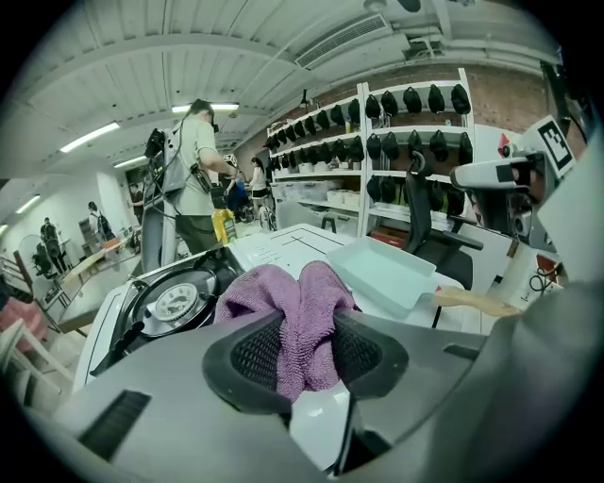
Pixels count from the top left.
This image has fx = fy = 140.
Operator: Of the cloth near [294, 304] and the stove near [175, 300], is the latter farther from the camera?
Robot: yes
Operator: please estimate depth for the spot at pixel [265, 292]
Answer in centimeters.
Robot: Estimated at 10.4 cm.
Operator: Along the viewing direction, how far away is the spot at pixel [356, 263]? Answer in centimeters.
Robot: Estimated at 34.1 cm.
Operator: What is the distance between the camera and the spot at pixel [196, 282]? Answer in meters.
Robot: About 0.179 m.
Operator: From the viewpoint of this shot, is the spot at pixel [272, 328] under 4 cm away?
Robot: no
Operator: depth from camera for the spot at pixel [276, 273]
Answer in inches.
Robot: Looks like 4.6 in.
